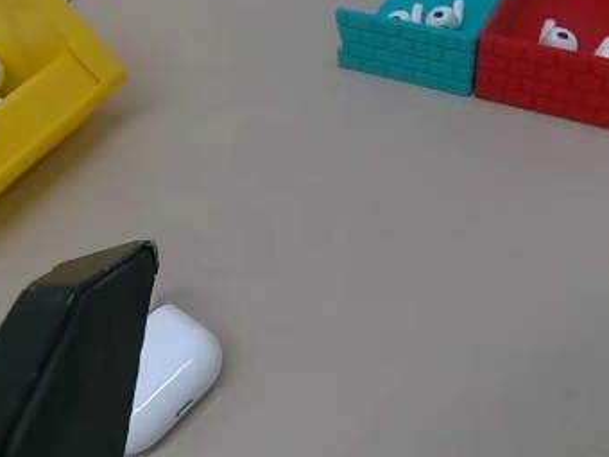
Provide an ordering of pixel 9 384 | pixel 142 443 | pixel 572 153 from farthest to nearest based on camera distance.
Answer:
1. pixel 572 153
2. pixel 142 443
3. pixel 9 384

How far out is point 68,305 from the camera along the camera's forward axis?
7.3 cm

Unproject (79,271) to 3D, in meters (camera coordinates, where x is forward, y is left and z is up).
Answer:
(0.084, 0.027, -0.005)

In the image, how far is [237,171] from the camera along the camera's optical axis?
1.022 ft

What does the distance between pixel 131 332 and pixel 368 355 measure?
0.530 ft

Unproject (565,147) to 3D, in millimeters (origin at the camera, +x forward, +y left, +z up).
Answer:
(304, -113, 35)

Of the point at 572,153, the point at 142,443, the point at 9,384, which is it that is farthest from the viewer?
the point at 572,153

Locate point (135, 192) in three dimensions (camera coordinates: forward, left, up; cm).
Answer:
(30.8, 7.3, 1.5)

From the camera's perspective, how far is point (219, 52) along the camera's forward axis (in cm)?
37.0

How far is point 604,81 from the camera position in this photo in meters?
0.295

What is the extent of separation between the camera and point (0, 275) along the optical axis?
284 millimetres

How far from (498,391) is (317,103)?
0.547ft

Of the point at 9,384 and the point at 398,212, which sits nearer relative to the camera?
the point at 9,384

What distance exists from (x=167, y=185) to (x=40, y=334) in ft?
0.798

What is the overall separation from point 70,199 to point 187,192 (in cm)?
5.1

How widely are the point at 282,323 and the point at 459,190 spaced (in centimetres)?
9.5

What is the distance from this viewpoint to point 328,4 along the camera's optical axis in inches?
15.34

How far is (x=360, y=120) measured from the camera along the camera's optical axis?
0.327 m

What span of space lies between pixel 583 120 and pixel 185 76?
0.193 meters

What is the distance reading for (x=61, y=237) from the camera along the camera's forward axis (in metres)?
0.294

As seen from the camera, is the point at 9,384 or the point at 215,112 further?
the point at 215,112

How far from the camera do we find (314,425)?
0.753 ft

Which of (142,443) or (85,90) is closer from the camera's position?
(142,443)
